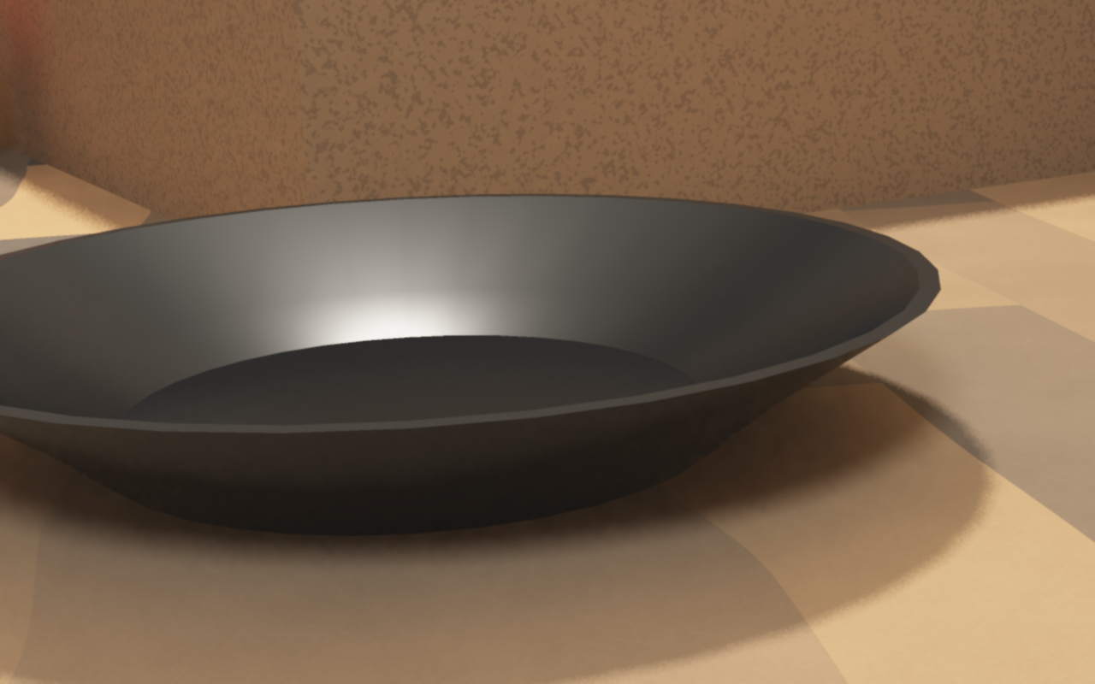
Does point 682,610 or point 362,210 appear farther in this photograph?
point 362,210

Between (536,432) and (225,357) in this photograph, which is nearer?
(536,432)

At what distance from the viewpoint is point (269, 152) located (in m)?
0.407

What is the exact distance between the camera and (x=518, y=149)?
16.22 inches

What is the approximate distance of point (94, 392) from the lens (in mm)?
285

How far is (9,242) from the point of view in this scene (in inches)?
18.10

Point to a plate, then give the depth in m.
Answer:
[430, 350], 0.314 m

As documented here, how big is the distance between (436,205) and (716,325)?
0.073 m

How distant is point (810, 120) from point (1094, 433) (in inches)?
7.81

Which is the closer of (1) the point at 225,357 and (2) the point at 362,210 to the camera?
(1) the point at 225,357

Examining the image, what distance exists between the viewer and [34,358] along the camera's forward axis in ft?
0.936

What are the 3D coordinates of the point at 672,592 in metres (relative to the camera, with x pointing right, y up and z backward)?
(0.015, -0.030, -0.211)

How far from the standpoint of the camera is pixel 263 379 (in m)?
0.299

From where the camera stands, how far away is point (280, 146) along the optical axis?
400mm

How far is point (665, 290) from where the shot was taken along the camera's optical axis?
31.9cm

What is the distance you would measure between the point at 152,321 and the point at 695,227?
9.9 cm

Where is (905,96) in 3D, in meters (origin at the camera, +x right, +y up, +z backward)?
(0.093, 0.064, -0.464)
